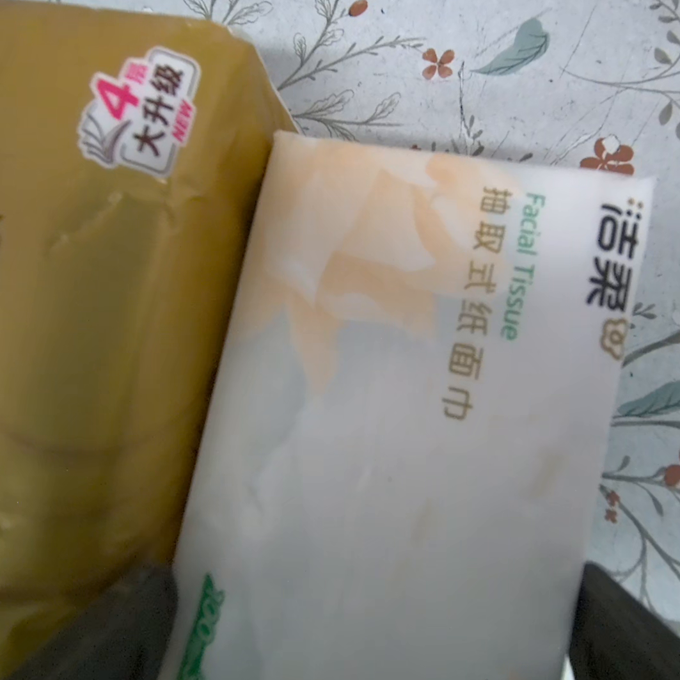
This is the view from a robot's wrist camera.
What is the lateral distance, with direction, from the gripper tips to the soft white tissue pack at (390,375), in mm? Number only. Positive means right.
3
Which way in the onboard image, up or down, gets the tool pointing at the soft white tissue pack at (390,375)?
up
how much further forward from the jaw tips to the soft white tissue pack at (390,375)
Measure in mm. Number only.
15
